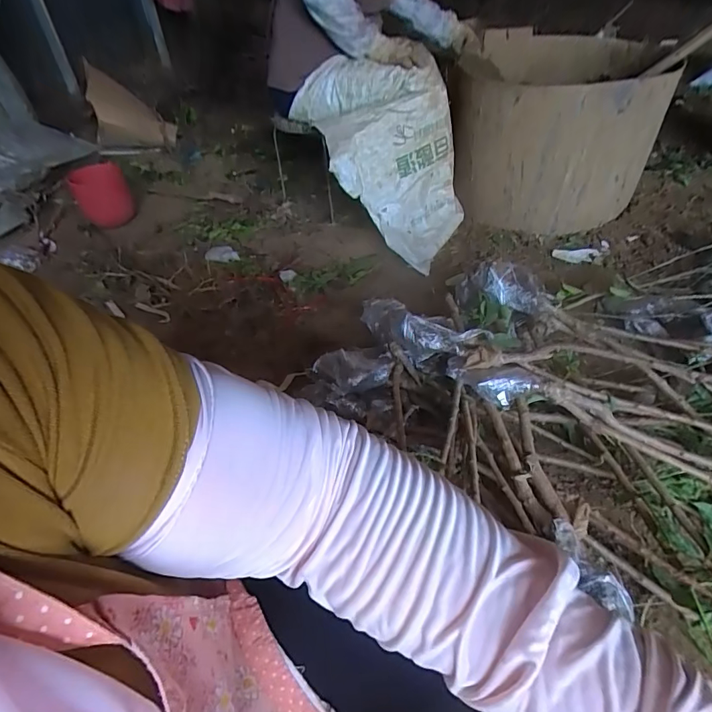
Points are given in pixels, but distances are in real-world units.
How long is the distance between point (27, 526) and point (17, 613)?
0.026 m

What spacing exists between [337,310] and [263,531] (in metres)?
1.016

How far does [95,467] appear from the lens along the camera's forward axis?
0.545ft

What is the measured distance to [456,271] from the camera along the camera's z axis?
1.279 meters

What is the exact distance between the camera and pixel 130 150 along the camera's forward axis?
2.223 metres

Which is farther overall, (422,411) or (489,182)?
(489,182)

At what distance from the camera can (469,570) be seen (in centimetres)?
22.7

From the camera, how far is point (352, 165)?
1.196 meters

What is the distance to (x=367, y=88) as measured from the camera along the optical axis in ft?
3.727

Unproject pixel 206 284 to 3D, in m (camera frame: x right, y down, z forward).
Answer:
(-0.437, -0.209, 1.313)

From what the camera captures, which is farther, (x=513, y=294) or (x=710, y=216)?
(x=710, y=216)

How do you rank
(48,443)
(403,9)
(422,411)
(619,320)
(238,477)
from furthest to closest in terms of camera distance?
1. (403,9)
2. (619,320)
3. (422,411)
4. (238,477)
5. (48,443)

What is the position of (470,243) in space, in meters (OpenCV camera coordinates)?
(0.350, -0.344, 1.372)

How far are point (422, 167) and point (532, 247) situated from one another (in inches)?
16.07

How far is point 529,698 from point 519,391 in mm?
576

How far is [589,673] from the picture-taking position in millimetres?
195

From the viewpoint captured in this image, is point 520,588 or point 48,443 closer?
point 48,443

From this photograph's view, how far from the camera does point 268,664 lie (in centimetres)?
28.8

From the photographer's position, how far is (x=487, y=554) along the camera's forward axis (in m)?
0.231

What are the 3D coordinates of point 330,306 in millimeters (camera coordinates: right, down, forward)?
(-74, -142, 1276)

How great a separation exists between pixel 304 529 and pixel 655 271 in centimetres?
121.6

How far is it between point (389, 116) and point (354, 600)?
115.9cm

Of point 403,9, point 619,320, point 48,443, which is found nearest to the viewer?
point 48,443
